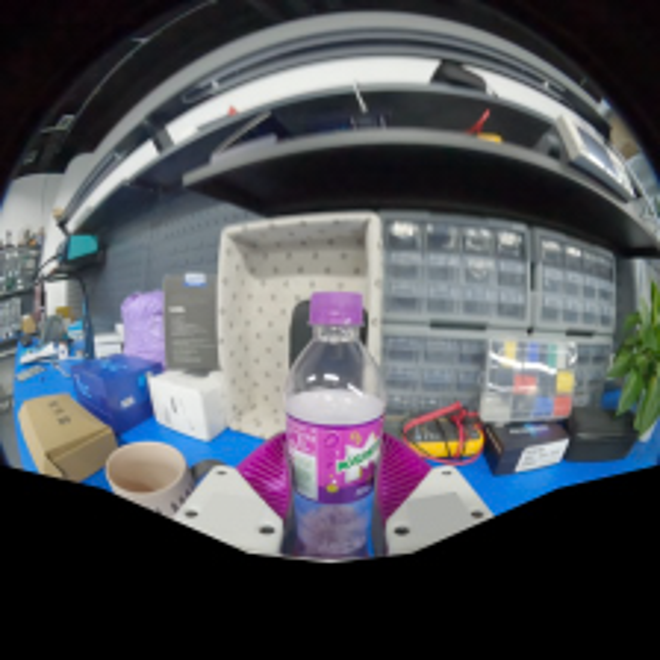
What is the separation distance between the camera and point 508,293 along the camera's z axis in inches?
13.59

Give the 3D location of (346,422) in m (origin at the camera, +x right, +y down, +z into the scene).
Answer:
(0.007, 0.041, 0.108)

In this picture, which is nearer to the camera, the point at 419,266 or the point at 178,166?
the point at 419,266

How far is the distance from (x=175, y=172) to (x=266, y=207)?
43.5cm

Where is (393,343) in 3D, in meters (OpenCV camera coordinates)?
(0.101, 0.023, 0.409)

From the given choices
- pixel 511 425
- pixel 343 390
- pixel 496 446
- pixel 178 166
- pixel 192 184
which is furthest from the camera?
pixel 178 166

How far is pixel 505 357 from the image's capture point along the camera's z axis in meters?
0.33

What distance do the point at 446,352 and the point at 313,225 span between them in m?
0.28

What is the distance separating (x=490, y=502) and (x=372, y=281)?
32.7 cm

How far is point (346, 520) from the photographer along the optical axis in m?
0.12

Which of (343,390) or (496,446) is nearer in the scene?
(343,390)

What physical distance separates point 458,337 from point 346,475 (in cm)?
33.4

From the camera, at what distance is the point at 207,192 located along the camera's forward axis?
0.39 metres

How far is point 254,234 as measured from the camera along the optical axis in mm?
376

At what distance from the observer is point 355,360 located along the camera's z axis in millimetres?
119

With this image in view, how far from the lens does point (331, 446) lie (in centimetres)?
10.9

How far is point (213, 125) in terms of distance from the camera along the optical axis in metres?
0.42

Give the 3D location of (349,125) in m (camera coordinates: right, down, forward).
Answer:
(0.037, -0.418, 0.403)

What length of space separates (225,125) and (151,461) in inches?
26.35

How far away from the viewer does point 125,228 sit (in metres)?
0.84

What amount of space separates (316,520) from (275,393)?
1.170ft

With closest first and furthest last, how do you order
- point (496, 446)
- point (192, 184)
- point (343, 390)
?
point (343, 390) → point (496, 446) → point (192, 184)

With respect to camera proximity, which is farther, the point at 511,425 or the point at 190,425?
the point at 190,425
